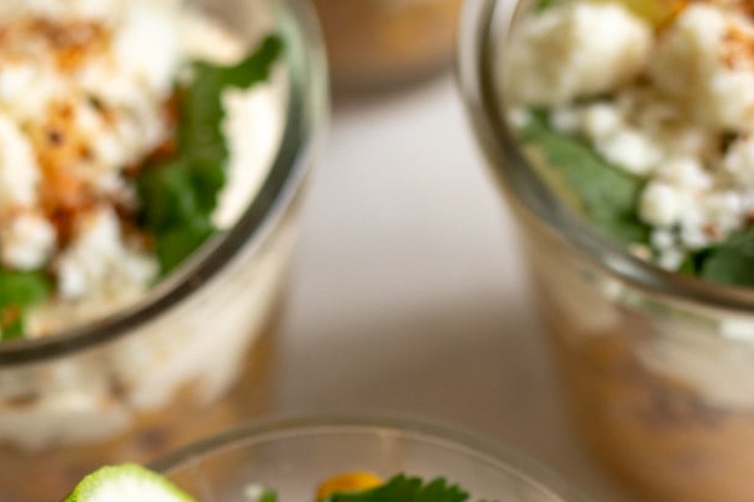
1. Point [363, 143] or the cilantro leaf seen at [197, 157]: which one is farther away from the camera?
Looks like point [363, 143].
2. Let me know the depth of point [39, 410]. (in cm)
Looks like 34.7 cm.
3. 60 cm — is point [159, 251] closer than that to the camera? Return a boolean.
true
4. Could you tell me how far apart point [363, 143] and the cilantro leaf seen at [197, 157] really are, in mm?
approx 75 mm
